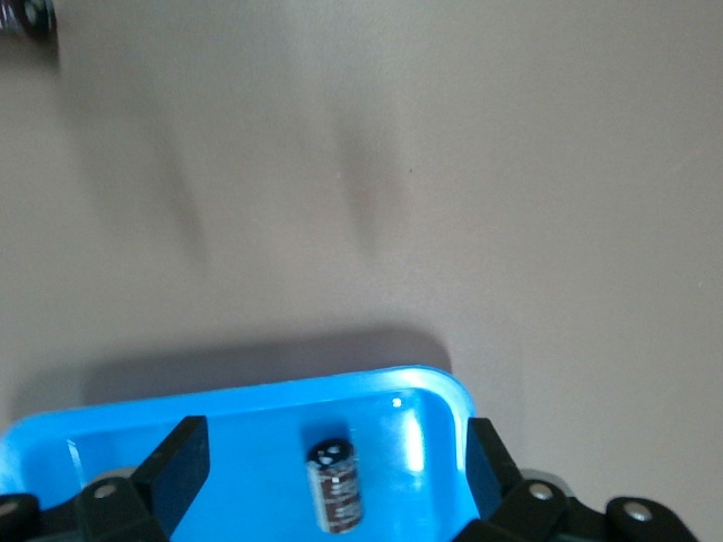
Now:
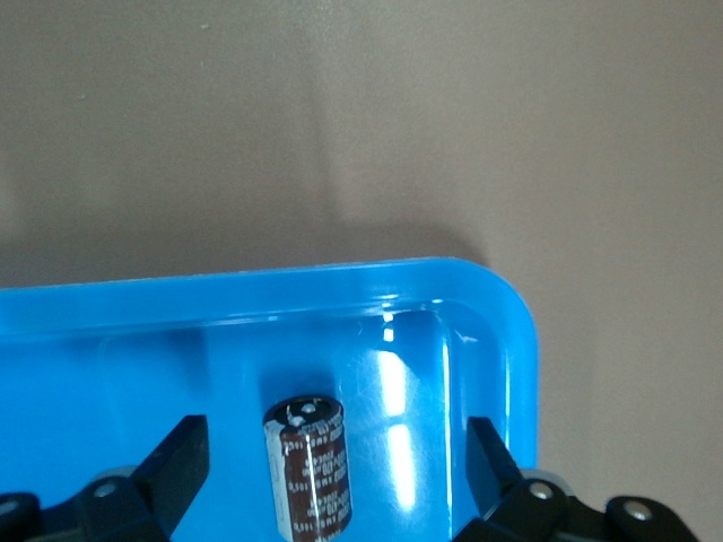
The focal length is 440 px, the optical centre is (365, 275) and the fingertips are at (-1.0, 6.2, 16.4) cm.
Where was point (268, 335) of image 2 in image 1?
[306, 409]
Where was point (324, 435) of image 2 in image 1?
[344, 470]
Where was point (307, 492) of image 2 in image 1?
[334, 504]
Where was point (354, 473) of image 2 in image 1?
[364, 490]
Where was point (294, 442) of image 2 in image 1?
[326, 475]
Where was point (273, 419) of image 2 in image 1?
[312, 460]
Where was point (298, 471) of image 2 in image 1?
[329, 492]
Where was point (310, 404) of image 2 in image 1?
[333, 447]
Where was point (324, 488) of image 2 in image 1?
[345, 501]
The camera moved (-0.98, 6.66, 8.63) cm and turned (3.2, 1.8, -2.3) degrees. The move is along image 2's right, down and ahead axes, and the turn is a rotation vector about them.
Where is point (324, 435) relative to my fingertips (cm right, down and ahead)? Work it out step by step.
Same point in image 1: (344, 470)
Lens distortion: small
With the camera's turn undone = (344, 470) rotated by (-3.2, -1.8, 2.3) degrees = (321, 499)
Shift in y = 499 - 435 = 64 px
Pixels from centre = 499 - 275 = 224 px
Depth = (focal length * move down - pixels from centre * move ahead) / shift = (440 * 6.66 - 224 * 8.63) / 64 = (2930.4 - 1933.12) / 64 = 997.28 / 64 = 15.6 cm
Right of the camera = (x - centre x) * depth / focal length = (324 - 365) * 15.6 / 440 = -1.5 cm
Down from the camera = (y - centre y) * depth / focal length = (435 - 275) * 15.6 / 440 = 5.7 cm
From the fingertips = (right, down, depth) - fingertips = (-1.5, 5.7, 15.6) - (-1.0, 6.2, 16.4) = (-0.5, -0.5, -0.8) cm
Between the fingers? yes
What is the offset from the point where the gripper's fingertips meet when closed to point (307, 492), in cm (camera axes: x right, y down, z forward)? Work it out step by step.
Same point in image 1: (334, 504)
Lens distortion: small
With the camera's turn undone = (334, 504) rotated by (-3.2, -1.8, 2.3) degrees = (309, 535)
Shift in y = 535 - 492 = 43 px
Pixels from centre = 535 - 275 = 260 px
Depth = (focal length * move down - pixels from centre * move ahead) / shift = (440 * 6.66 - 260 * 8.63) / 43 = (2930.4 - 2243.8) / 43 = 686.6 / 43 = 16.0 cm
Right of the camera = (x - centre x) * depth / focal length = (307 - 365) * 16.0 / 440 = -2.1 cm
Down from the camera = (y - centre y) * depth / focal length = (492 - 275) * 16.0 / 440 = 7.9 cm
From the fingertips = (right, down, depth) - fingertips = (-2.1, 7.9, 16.0) - (-1.0, 6.2, 16.4) = (-1.1, 1.7, -0.4) cm
Between the fingers? maybe
